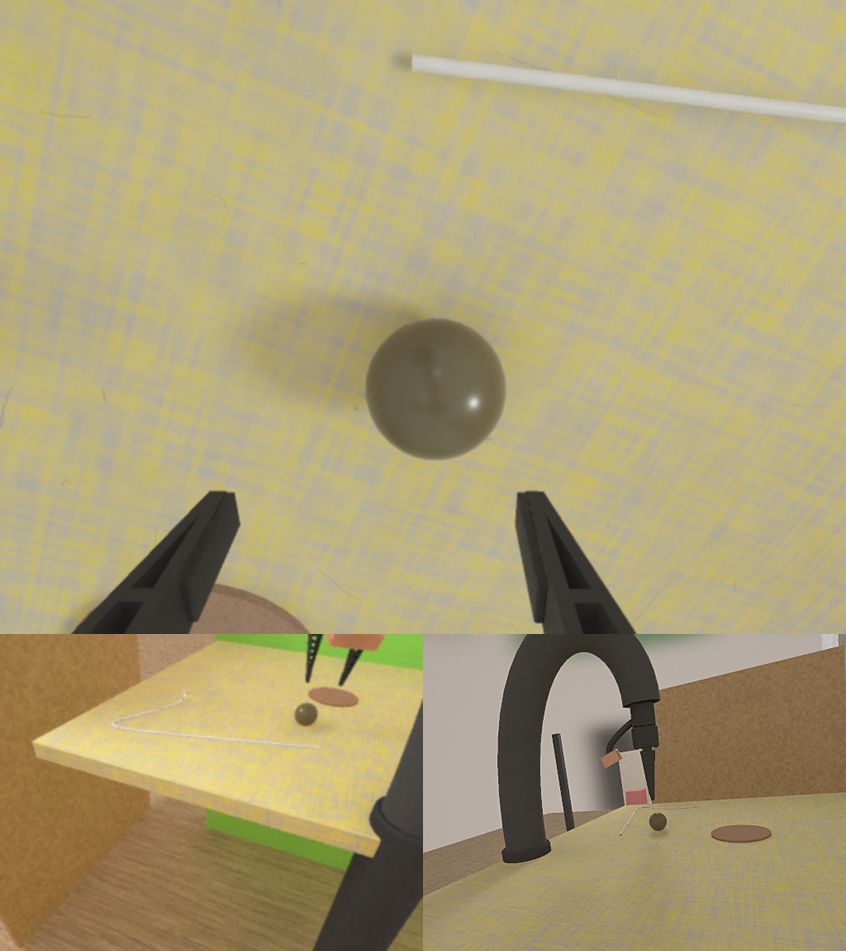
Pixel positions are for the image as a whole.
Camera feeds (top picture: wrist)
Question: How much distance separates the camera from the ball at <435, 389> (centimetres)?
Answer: about 13.4cm

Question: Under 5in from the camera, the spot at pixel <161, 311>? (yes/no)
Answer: no

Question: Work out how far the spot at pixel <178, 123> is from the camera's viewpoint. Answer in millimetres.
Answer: about 143mm

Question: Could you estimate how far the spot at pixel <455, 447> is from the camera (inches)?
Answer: about 5.5in

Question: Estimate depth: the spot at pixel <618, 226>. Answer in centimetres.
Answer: about 15.9cm

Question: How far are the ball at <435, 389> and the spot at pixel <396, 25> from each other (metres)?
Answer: about 0.092m

